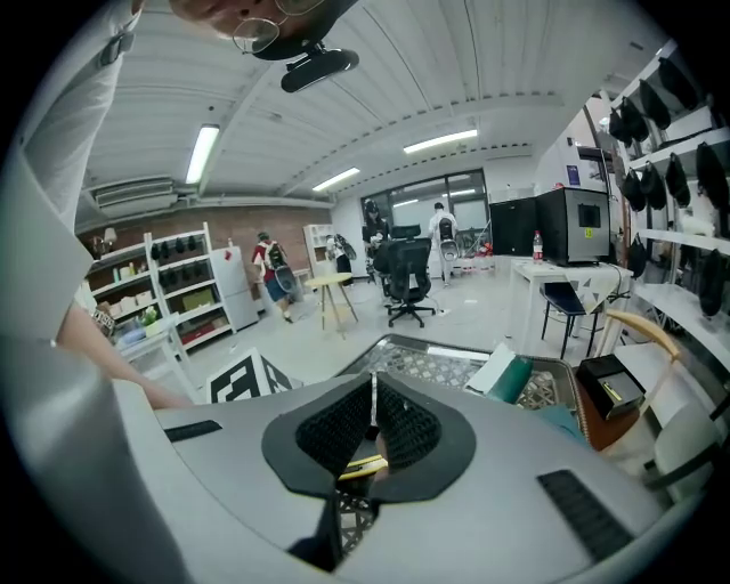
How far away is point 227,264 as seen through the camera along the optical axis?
8.139ft

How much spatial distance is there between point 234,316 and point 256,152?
2798 millimetres

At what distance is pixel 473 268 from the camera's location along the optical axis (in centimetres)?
352.2

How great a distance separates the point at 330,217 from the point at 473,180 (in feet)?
13.649

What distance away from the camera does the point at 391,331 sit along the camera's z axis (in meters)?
2.003

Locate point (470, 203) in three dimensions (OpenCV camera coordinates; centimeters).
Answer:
(235.2, -206.6, 353.6)

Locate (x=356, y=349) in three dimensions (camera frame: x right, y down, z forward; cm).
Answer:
(-16.4, 63.2, 176.1)

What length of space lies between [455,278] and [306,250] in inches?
151.11

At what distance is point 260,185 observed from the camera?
10.003ft

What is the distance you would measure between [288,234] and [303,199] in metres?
1.070

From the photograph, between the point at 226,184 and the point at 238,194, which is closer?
the point at 226,184

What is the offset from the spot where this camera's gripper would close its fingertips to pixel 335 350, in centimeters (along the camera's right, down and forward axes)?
(-38.7, 61.3, 169.6)

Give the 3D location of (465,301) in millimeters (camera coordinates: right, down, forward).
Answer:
(1378, 173, 2341)

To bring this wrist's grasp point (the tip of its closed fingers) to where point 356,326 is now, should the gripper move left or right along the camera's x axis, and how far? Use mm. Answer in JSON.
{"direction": "left", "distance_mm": 201}

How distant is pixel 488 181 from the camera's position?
302.2 cm

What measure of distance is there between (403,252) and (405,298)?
494 mm

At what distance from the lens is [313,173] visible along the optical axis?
9.716 feet

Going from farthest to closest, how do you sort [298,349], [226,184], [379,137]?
1. [226,184]
2. [379,137]
3. [298,349]

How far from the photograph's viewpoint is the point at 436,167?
3483mm

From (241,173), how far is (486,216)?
5.197 m

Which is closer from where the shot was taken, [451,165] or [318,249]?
[451,165]

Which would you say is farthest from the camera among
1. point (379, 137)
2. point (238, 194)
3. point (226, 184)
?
point (238, 194)

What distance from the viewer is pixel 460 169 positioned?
3.267 metres

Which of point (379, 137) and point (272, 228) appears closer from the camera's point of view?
point (379, 137)

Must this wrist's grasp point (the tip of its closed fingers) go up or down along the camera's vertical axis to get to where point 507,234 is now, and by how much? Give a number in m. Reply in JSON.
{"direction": "up", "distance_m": 0.510}

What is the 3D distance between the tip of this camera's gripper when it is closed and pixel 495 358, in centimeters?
36.4

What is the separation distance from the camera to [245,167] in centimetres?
221.7
